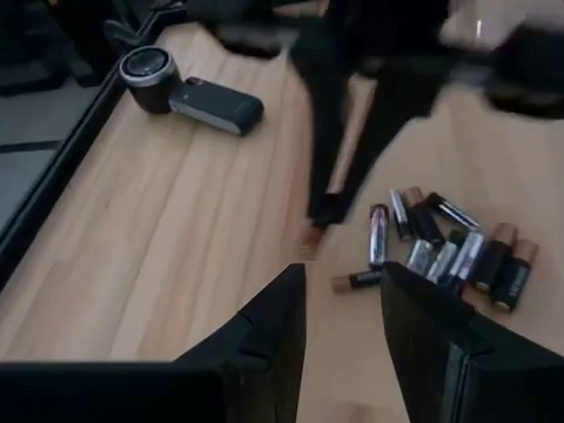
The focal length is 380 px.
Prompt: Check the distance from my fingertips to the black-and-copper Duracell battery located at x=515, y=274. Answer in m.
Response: 0.169 metres

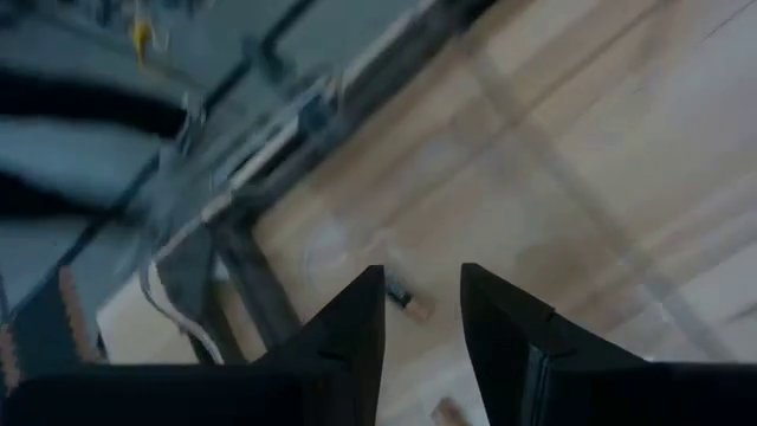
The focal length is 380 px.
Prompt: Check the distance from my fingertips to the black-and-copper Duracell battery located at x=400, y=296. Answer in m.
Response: 0.122 metres

